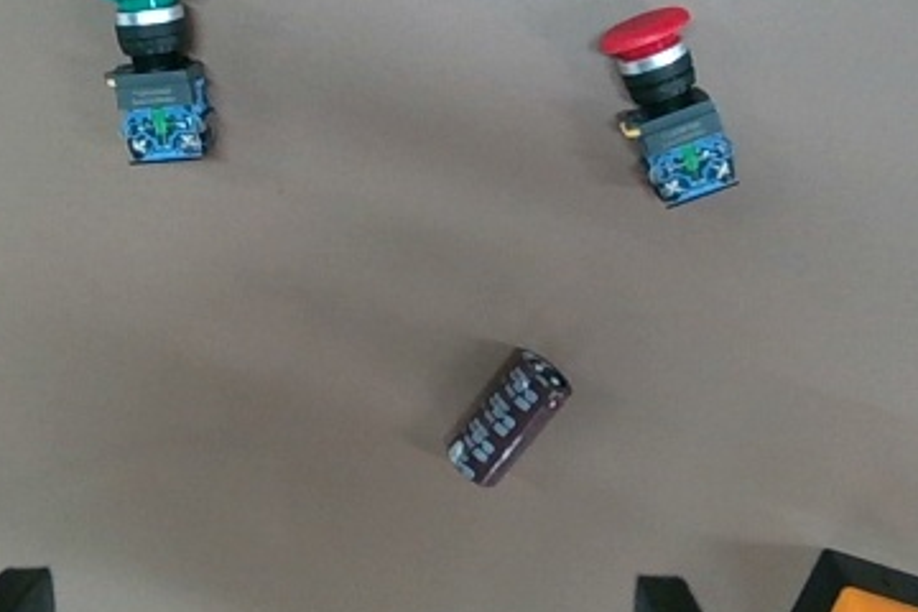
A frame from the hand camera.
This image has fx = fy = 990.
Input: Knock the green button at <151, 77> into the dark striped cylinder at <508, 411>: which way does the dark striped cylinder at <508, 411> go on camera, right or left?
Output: Right.
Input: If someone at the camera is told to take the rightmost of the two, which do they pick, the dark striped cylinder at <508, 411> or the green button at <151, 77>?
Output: The dark striped cylinder.
